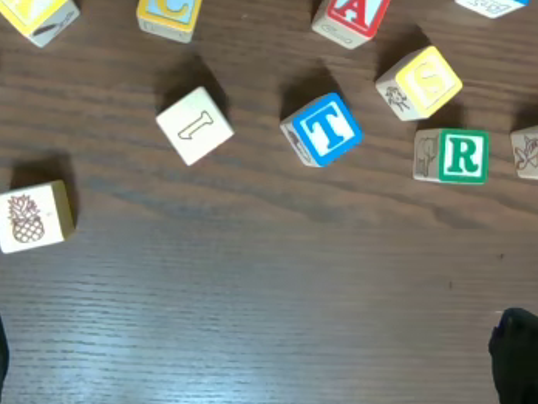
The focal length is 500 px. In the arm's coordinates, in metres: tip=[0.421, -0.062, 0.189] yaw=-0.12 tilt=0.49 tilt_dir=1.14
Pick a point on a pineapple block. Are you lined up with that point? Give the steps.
Pineapple block: at (33, 215)
Where the gripper would land: (186, 223)
Gap right in the image: about -0.076 m
Gap up in the image: about 0.008 m
Image right, in the arm's axes = (cos(yaw), sin(yaw)) = (cos(-0.12), sin(-0.12)) = (0.993, -0.120)
Image up, in the arm's axes = (-sin(yaw), cos(yaw)) = (0.120, 0.993)
Move = gap right * image right + gap up * image up = -0.076 * (0.993, -0.120) + 0.008 * (0.120, 0.993) = (-0.075, 0.017) m
Goal = tip + move = (0.421, -0.062) + (-0.075, 0.017) = (0.346, -0.045) m
Length of the move = sqrt((-0.075)^2 + 0.017^2) = 0.077 m
Lined up (within 0.02 m)? 0.077 >= 0.02, so no
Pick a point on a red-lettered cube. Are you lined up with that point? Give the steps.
Red-lettered cube: at (353, 8)
Where the gripper would land: (186, 223)
Gap right in the image: about 0.085 m
Gap up in the image: about 0.119 m
Image right, in the arm's axes = (cos(yaw), sin(yaw)) = (cos(-0.12), sin(-0.12)) = (0.993, -0.120)
Image up, in the arm's axes = (-sin(yaw), cos(yaw)) = (0.120, 0.993)
Move = gap right * image right + gap up * image up = 0.085 * (0.993, -0.120) + 0.119 * (0.120, 0.993) = (0.099, 0.108) m
Goal = tip + move = (0.421, -0.062) + (0.099, 0.108) = (0.520, 0.046) m
Length of the move = sqrt(0.099^2 + 0.108^2) = 0.147 m
Lined up (within 0.02 m)? 0.147 >= 0.02, so no
